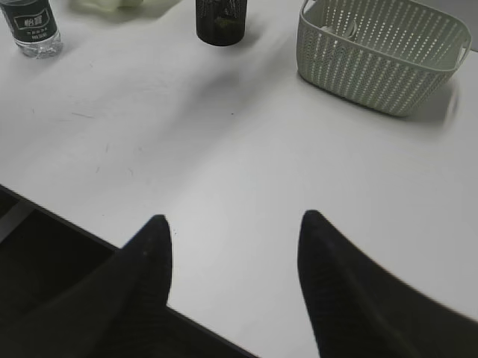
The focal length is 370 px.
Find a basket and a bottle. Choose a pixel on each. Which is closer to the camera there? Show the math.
Basket: at (381, 54), depth ≈ 42.5 cm
Bottle: at (30, 19), depth ≈ 46.8 cm
Depths: 42.5 < 46.8
Closer to the camera: basket
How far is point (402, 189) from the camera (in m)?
0.42
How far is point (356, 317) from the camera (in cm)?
7.4
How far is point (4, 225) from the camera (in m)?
1.14
